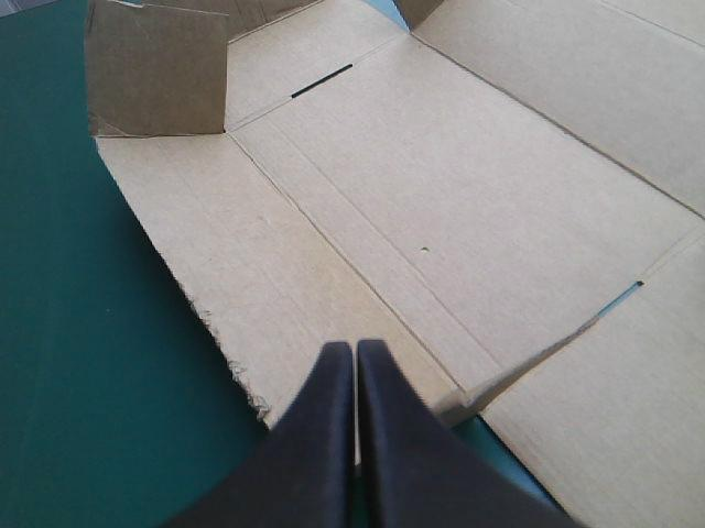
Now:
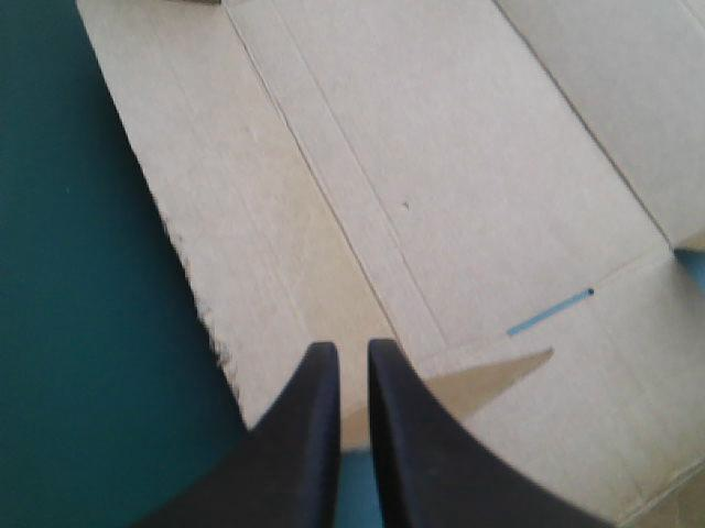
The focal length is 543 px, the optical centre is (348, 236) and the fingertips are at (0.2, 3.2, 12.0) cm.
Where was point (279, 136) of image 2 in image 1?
[292, 218]
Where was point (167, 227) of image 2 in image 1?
[194, 305]
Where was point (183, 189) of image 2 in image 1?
[206, 273]
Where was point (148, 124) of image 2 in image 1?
[169, 229]
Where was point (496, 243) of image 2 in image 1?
[525, 261]
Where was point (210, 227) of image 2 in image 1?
[236, 298]
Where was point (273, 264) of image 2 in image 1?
[301, 321]
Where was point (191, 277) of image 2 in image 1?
[221, 343]
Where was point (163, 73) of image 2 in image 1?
[179, 188]
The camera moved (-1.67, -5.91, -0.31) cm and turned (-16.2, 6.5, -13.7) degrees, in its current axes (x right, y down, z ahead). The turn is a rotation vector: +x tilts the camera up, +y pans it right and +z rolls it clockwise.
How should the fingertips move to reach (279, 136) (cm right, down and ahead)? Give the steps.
Same point in image 1: (292, 218)
Lens distortion: small
With the camera's turn undone = (292, 218) rotated by (16.2, -6.5, 13.7) degrees = (250, 36)
Shift in y = 36 - 136 = -100 px
Pixels from centre = 36 - 236 = -200 px
Depth = (focal length * move down - pixels from centre * move ahead) / shift = (543 * (-5.91) - (-200) * (-0.31)) / (-100) = (-3209.13 - 62) / (-100) = -3271.13 / (-100) = 32.7 cm
Right of the camera = (x - centre x) * depth / focal length = (279 - 348) * 32.7 / 543 = -4.2 cm
Down from the camera = (y - centre y) * depth / focal length = (136 - 236) * 32.7 / 543 = -6.0 cm
Offset = (right, down, depth) - fingertips = (-4.2, -6.0, 32.7) - (0.2, 3.2, 12.0) = (-4.4, -9.2, 20.7) cm
If I closed now, would that point be between the fingertips? no
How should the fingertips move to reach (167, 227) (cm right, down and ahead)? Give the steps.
Same point in image 1: (194, 305)
Lens distortion: small
With the camera's turn undone = (194, 305) rotated by (16.2, -6.5, 13.7) degrees = (128, 103)
Shift in y = 103 - 227 = -124 px
Pixels from centre = 103 - 236 = -133 px
Depth = (focal length * move down - pixels from centre * move ahead) / shift = (543 * (-5.91) - (-133) * (-0.31)) / (-124) = (-3209.13 - 41.23) / (-124) = -3250.36 / (-124) = 26.2 cm
Right of the camera = (x - centre x) * depth / focal length = (167 - 348) * 26.2 / 543 = -8.7 cm
Down from the camera = (y - centre y) * depth / focal length = (227 - 236) * 26.2 / 543 = -0.4 cm
Offset = (right, down, depth) - fingertips = (-8.7, -0.4, 26.2) - (0.2, 3.2, 12.0) = (-8.9, -3.6, 14.2) cm
If I closed now, would that point be between the fingertips? no
